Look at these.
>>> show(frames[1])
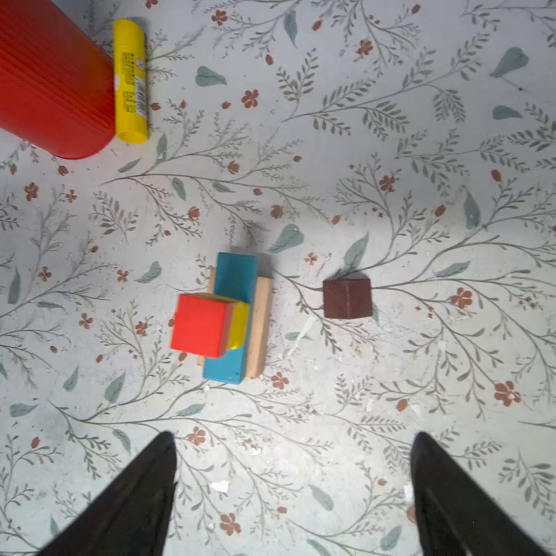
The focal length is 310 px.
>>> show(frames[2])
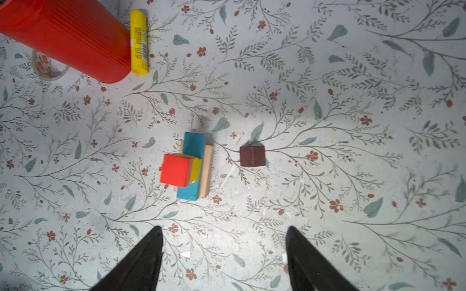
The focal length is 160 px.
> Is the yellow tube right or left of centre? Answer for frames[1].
left
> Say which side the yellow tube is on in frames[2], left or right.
left
